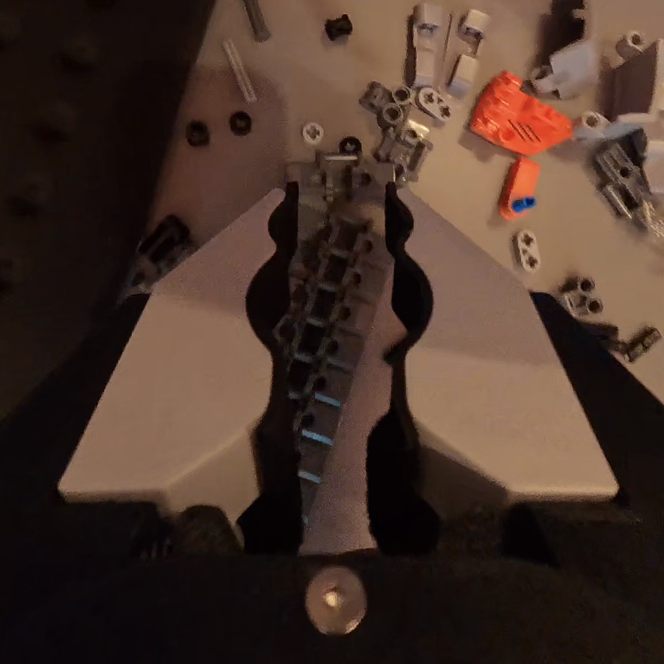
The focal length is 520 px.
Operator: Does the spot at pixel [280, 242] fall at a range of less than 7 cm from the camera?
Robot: no
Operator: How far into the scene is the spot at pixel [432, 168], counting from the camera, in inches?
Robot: 7.3 in
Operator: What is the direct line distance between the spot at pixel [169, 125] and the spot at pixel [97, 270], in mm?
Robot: 51 mm
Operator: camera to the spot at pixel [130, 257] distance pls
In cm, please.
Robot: 16.3 cm
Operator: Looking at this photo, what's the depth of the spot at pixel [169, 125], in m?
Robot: 0.160 m
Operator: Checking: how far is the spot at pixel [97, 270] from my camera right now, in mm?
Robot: 153 mm
